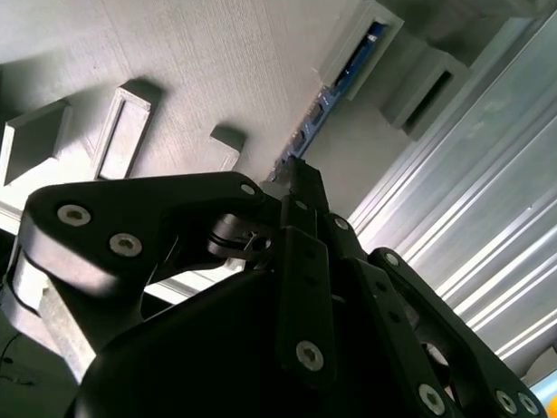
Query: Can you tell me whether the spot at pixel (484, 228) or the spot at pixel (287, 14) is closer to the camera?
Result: The spot at pixel (287, 14).
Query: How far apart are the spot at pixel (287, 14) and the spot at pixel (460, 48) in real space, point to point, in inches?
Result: Approximately 3 in.
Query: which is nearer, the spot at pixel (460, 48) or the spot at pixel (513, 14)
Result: The spot at pixel (513, 14).
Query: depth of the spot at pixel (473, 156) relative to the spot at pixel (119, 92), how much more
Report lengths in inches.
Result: Approximately 1 in.
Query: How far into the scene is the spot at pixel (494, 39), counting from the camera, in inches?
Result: Approximately 6 in.
